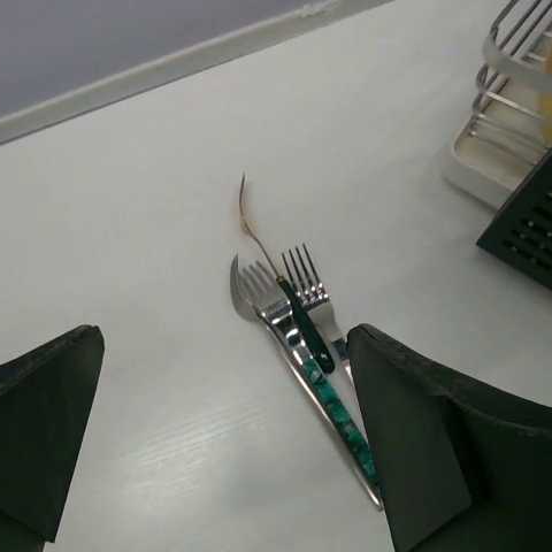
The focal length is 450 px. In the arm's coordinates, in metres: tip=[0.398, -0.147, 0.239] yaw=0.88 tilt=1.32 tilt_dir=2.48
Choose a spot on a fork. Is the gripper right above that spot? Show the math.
Fork: at (306, 284)
Spot straight below the gripper: (267, 419)
Offset right in the image ≈ 0.037 m
Offset up in the image ≈ 0.108 m
Image right, in the arm's axes = (cos(yaw), sin(yaw)) = (cos(0.88), sin(0.88)) = (0.637, 0.771)
Image up, in the arm's axes = (-sin(yaw), cos(yaw)) = (-0.771, 0.637)
Move = offset right × image right + offset up × image up = 0.037 × (0.637, 0.771) + 0.108 × (-0.771, 0.637) = (-0.060, 0.097) m
New position = tip + move = (0.398, -0.147) + (-0.060, 0.097) = (0.338, -0.050) m
Length of the move = √((-0.060)² + 0.097²) = 0.114 m
Lined up (within 0.02 m)? 0.114 ≥ 0.02, so no
